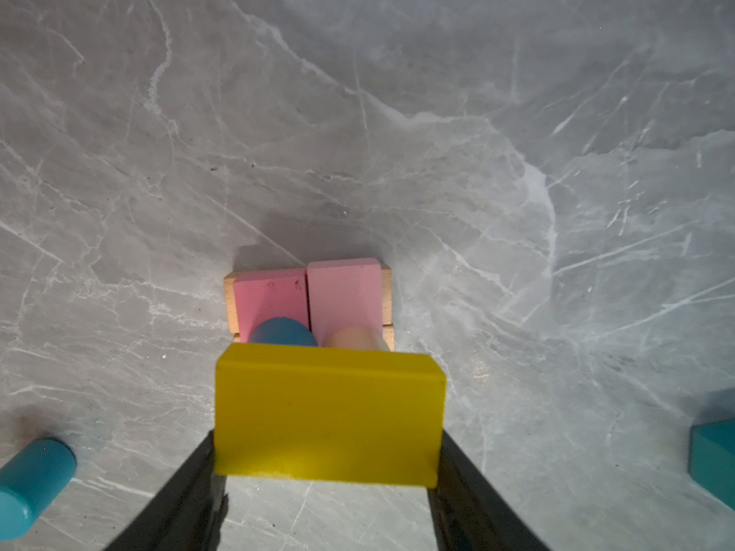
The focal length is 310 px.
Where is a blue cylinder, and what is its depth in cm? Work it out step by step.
Pixel: (17, 494)
Endpoints: (1, 468), (43, 510)
Apparent span = √((43 - 1)² + (510 - 468)²) = 59 px
True span ≈ 2.8 cm
Depth = focal length · true span / apparent span = 310 · 2.8 / 59 = 14.7 cm
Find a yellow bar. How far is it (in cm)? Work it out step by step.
Pixel: (323, 414)
Endpoints: (215, 407), (442, 421)
Apparent span = √((442 - 215)² + (421 - 407)²) = 227 px
True span ≈ 6.0 cm
Depth = focal length · true span / apparent span = 310 · 6.0 / 227 = 8.2 cm
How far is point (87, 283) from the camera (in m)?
0.152
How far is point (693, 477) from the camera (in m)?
0.175
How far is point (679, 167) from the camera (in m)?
0.145
